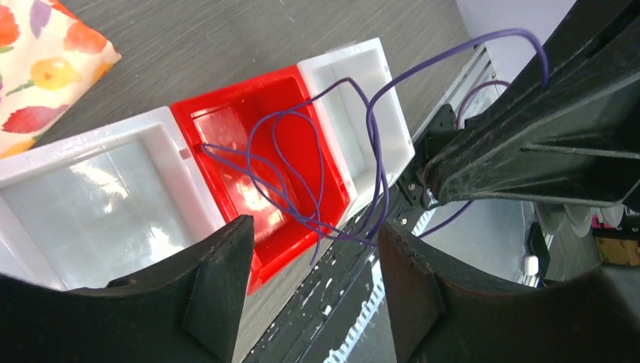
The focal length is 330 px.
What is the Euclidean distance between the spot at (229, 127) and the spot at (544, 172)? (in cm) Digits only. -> 27.6
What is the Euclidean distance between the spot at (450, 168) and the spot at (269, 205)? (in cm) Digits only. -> 26.0
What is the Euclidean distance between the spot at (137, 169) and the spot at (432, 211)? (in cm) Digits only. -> 44.6
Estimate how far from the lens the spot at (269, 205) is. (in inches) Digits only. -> 14.1
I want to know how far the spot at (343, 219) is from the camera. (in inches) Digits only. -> 14.5
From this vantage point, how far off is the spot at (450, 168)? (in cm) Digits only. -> 12.2
